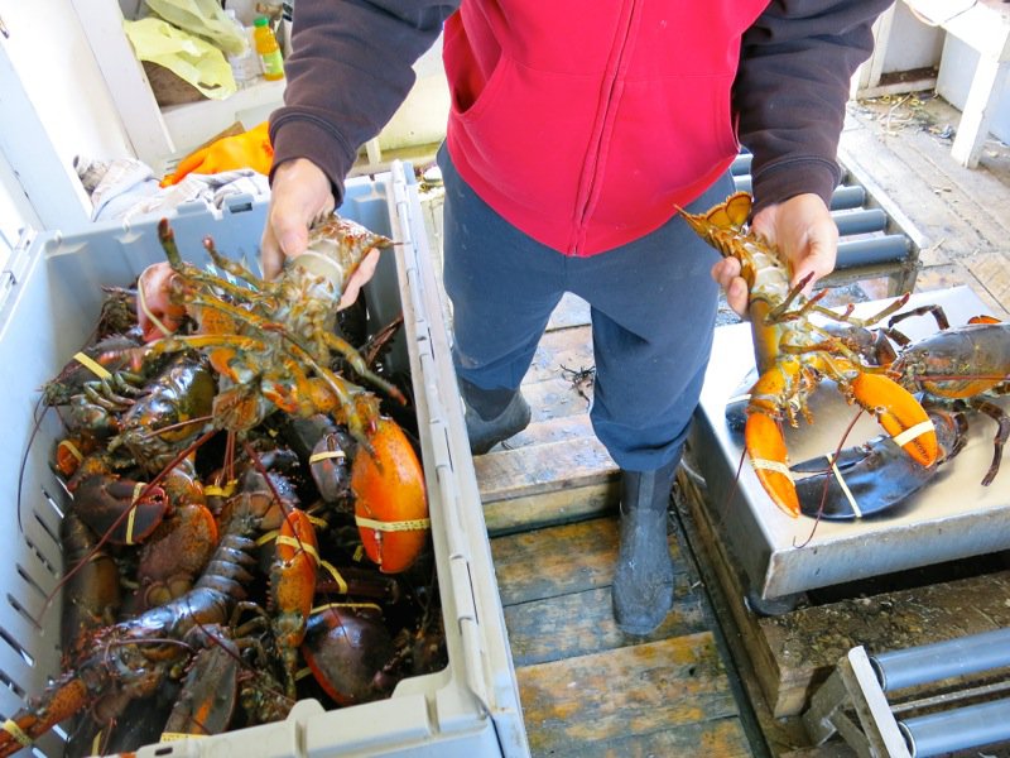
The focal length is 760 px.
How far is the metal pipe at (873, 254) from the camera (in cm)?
207.6
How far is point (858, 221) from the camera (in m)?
2.22
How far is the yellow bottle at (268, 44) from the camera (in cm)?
305.1
